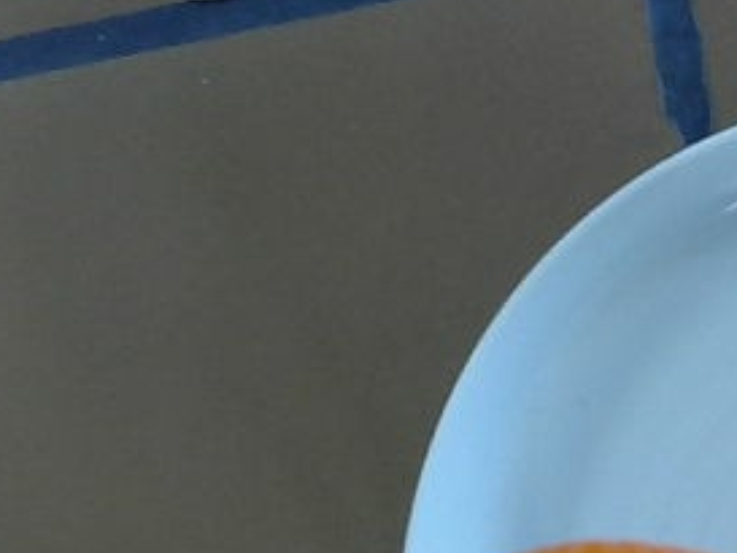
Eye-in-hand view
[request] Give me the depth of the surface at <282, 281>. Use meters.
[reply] 0.270 m
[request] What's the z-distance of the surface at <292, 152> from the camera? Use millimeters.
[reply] 270 mm
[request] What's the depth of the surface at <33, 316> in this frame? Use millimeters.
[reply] 292 mm
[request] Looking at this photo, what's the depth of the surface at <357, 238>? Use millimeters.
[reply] 264 mm
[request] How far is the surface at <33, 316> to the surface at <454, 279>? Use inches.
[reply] 3.9 in
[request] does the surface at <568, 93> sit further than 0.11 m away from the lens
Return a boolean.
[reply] true
